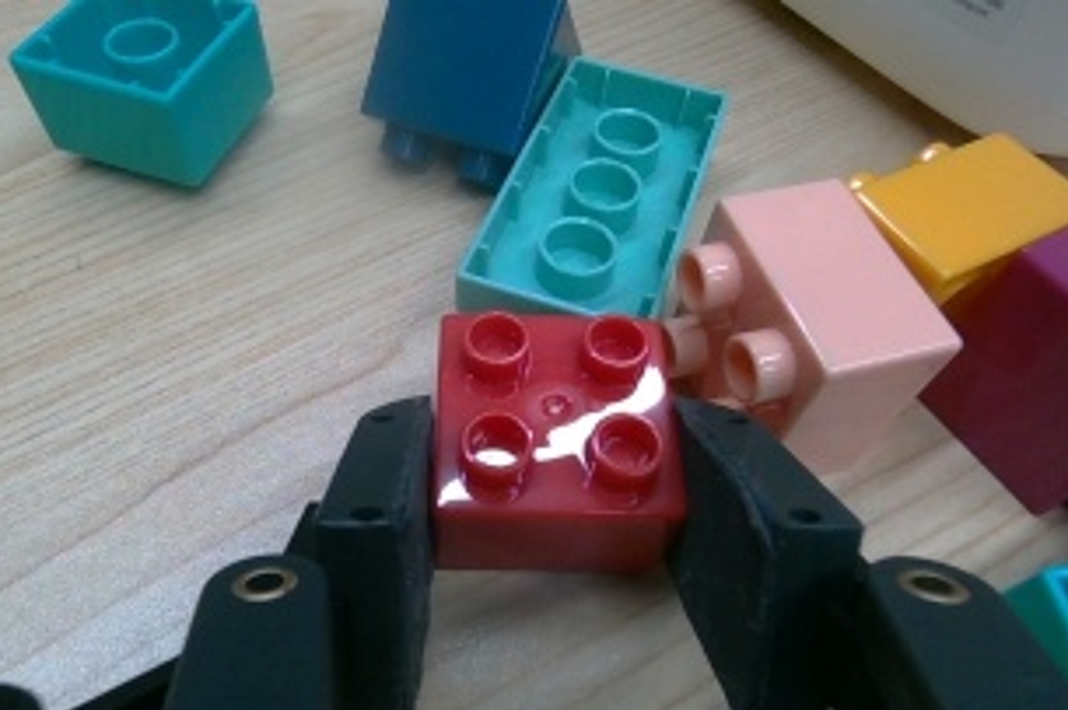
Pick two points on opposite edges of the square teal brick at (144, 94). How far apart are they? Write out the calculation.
Real size ~ 4.3 cm
Endpoints: (26, 94), (271, 94)
Apparent size = 271 - 26 = 245 px
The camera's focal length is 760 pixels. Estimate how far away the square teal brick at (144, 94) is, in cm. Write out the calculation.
Depth = focal length * real size / apparent size = 760 * 4.3 / 245 = 13.3 cm
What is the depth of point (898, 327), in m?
0.094
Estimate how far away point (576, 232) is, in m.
0.130
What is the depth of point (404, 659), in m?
0.072
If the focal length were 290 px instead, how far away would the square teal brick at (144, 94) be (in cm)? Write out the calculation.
Depth = focal length * real size / apparent size = 290 * 4.3 / 245 = 5.1 cm
